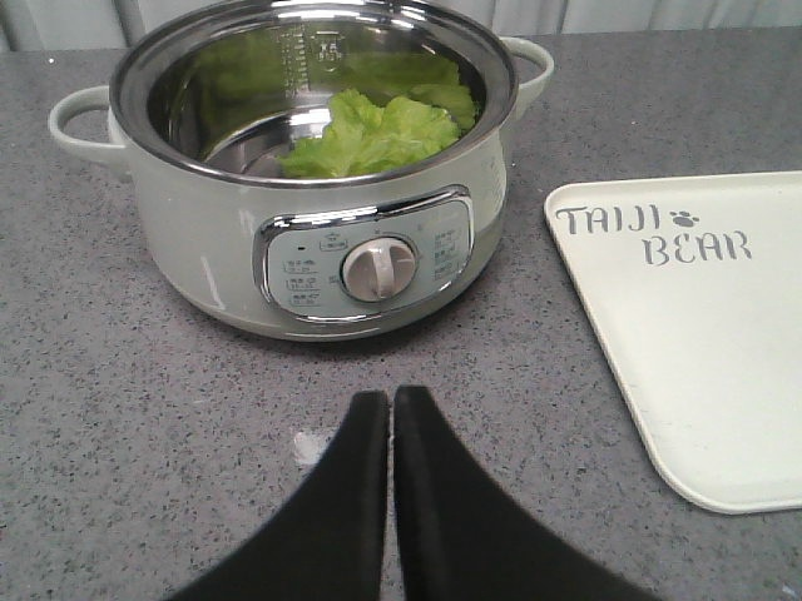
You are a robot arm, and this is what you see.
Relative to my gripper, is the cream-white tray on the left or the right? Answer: Right
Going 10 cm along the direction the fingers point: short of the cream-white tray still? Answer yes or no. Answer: Yes
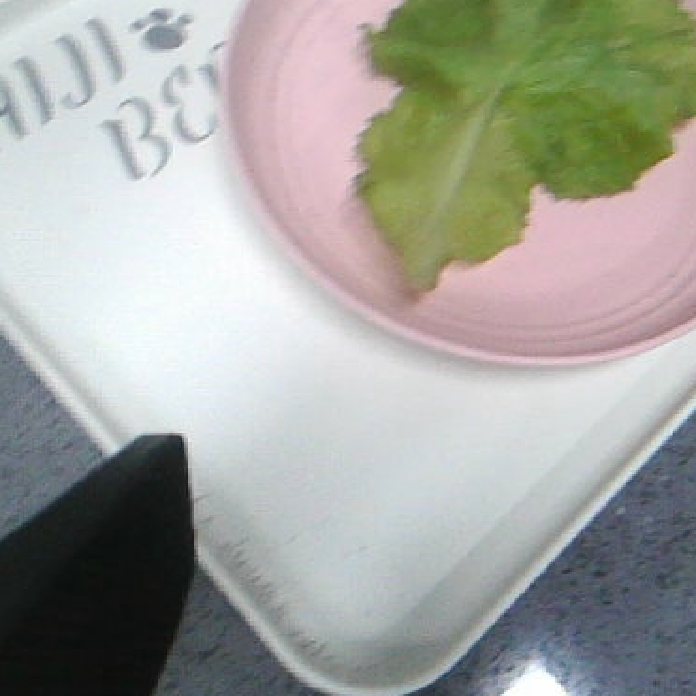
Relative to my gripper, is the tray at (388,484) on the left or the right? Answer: Left
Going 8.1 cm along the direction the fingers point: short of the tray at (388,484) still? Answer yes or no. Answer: Yes
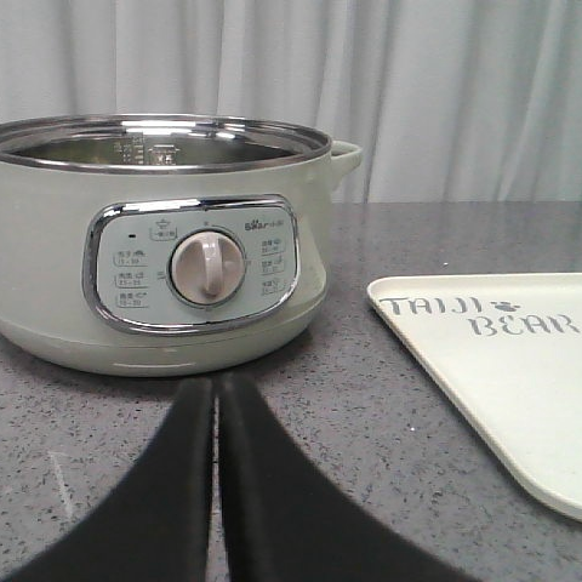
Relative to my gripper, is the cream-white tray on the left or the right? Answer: Right
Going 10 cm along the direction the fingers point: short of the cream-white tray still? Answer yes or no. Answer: Yes
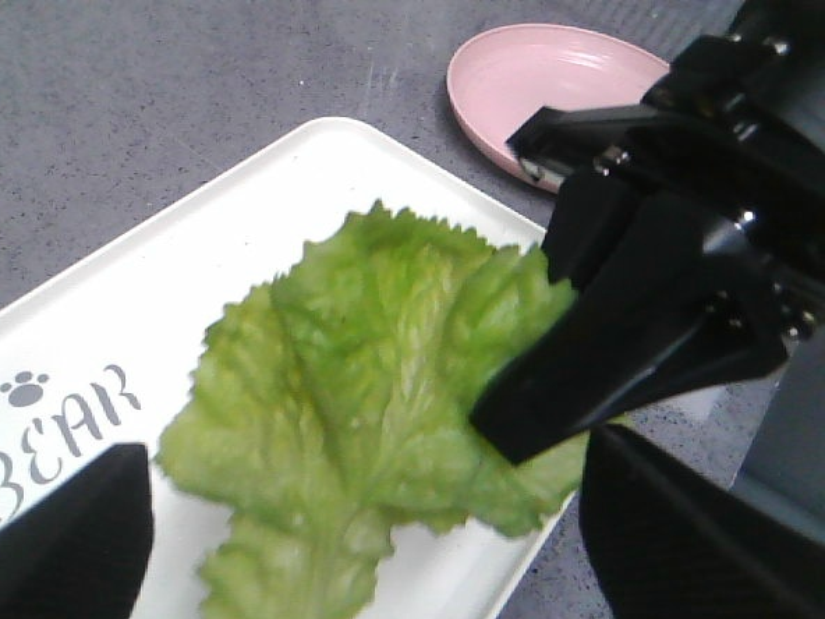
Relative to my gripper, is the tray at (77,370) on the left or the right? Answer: Left
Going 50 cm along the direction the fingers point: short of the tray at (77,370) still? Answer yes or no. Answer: No
